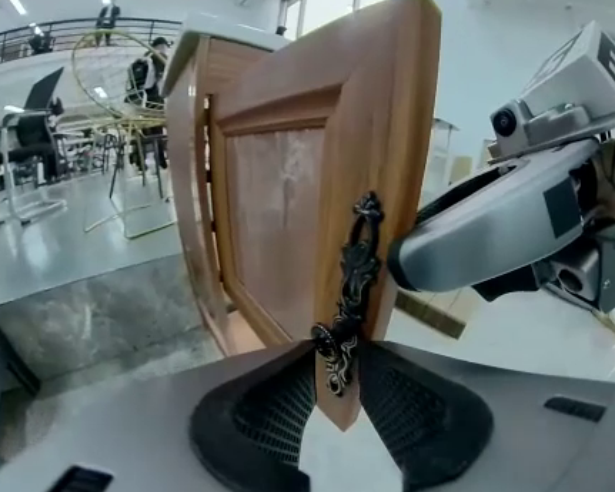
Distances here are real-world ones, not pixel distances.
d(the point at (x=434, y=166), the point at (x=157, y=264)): 95.2in
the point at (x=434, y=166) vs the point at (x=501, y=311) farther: the point at (x=434, y=166)
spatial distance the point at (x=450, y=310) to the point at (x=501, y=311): 14.6in
